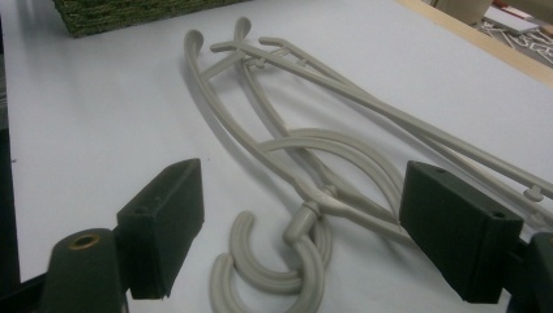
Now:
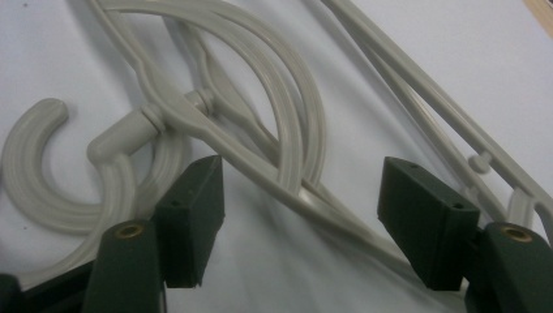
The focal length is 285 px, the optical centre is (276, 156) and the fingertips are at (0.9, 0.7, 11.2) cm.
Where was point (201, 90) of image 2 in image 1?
[327, 186]
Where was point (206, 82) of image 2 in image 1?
[329, 180]
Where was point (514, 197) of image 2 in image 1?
out of view
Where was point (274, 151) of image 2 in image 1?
[388, 216]
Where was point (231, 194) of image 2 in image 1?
[367, 251]
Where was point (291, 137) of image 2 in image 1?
[399, 203]
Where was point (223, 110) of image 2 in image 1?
[344, 196]
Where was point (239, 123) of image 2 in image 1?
[356, 202]
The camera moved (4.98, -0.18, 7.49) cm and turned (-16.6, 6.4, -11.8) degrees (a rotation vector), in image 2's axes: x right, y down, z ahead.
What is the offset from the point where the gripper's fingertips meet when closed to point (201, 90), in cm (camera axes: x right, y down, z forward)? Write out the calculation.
Same point in image 1: (327, 186)
Lens distortion: small
Without the rotation = (327, 186) rotated by (16.6, -6.4, 11.8) degrees = (296, 110)
Shift in x = 296 − 201 = 95 px
Pixels from centre = 296 − 276 = 20 px
Depth = (focal length × move right − pixels from centre × move ahead) / shift = (285 × 4.98 − 20 × 7.49) / 95 = (1419.3 − 149.8) / 95 = 1269.5 / 95 = 13.4 cm
Right of the camera = (x − centre x) × depth / focal length = (201 − 276) × 13.4 / 285 = -3.5 cm
Down from the camera = (y − centre y) × depth / focal length = (90 − 156) × 13.4 / 285 = -3.1 cm
Offset = (right, down, depth) − fingertips = (-3.5, -3.1, 13.4) − (0.9, 0.7, 11.2) = (-4.4, -3.8, 2.2) cm
Would the fingertips close on that exact spot? no
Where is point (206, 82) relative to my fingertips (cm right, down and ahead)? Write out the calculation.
Same point in image 1: (329, 180)
Lens distortion: small
Without the rotation = (329, 180) rotated by (16.6, -6.4, 11.8) degrees = (300, 104)
Shift in x = 300 − 206 = 94 px
Pixels from centre = 300 − 276 = 24 px
Depth = (focal length × move right − pixels from centre × move ahead) / shift = (285 × 4.98 − 24 × 7.49) / 94 = (1419.3 − 179.76) / 94 = 1239.54 / 94 = 13.2 cm
Right of the camera = (x − centre x) × depth / focal length = (206 − 276) × 13.2 / 285 = -3.2 cm
Down from the camera = (y − centre y) × depth / focal length = (82 − 156) × 13.2 / 285 = -3.4 cm
Offset = (right, down, depth) − fingertips = (-3.2, -3.4, 13.2) − (0.9, 0.7, 11.2) = (-4.1, -4.1, 2.0) cm
Would the fingertips close on that exact spot? no
